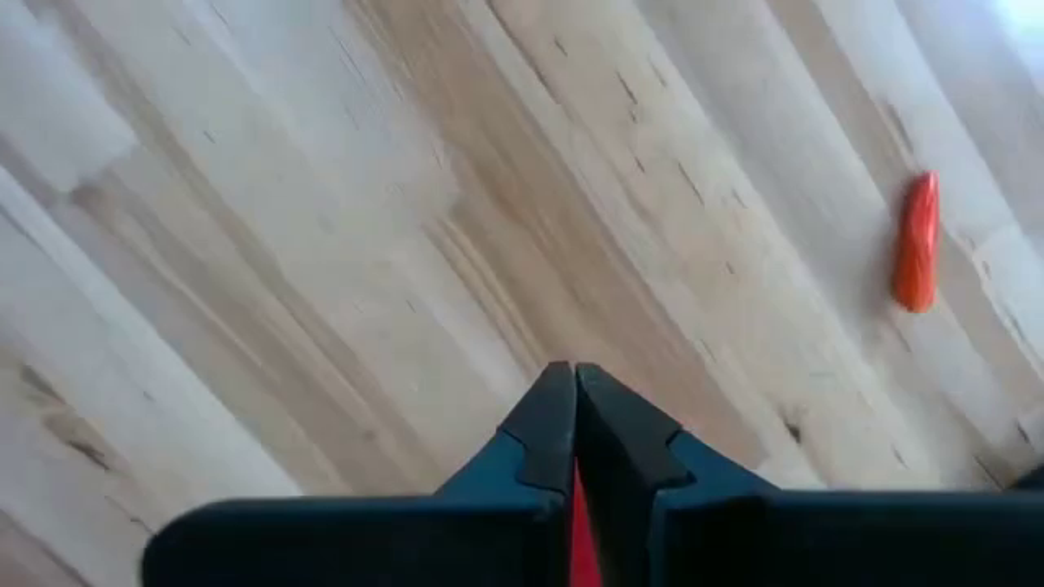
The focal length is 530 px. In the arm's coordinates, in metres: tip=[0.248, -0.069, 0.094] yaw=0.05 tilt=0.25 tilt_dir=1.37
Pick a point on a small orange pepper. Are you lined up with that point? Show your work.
Small orange pepper: at (919, 230)
Spot straight below the gripper: (540, 307)
Offset right in the image ~ 0.157 m
Offset up in the image ~ 0.032 m
Image right, in the arm's axes = (cos(yaw), sin(yaw)) = (cos(0.05), sin(0.05)) = (0.999, 0.050)
Image up, in the arm's axes = (-sin(yaw), cos(yaw)) = (-0.050, 0.999)
Move = offset right * image right + offset up * image up = 0.157 * (0.999, 0.050) + 0.032 * (-0.050, 0.999) = (0.155, 0.040) m
Target = tip + move = (0.248, -0.069) + (0.155, 0.040) = (0.403, -0.029) m
Length of the move = sqrt(0.155**2 + 0.040**2) = 0.160 m
Lined up (within 0.02 m)? 0.160 >= 0.02, so no
